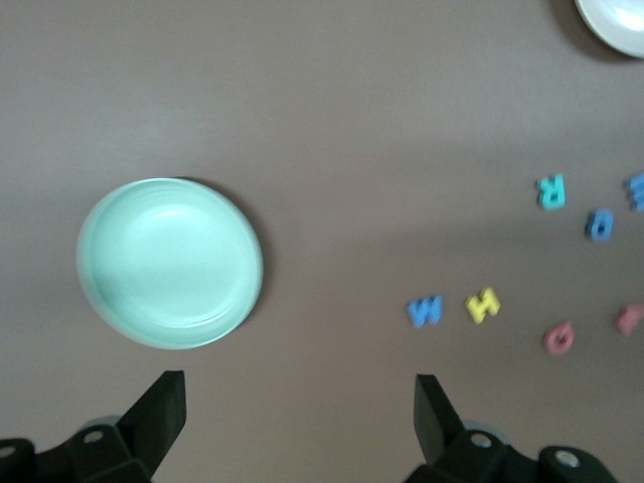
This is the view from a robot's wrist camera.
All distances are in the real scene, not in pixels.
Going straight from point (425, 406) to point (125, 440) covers 0.095 m.
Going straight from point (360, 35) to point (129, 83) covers 0.249 m.
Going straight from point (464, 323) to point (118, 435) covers 0.448 m.
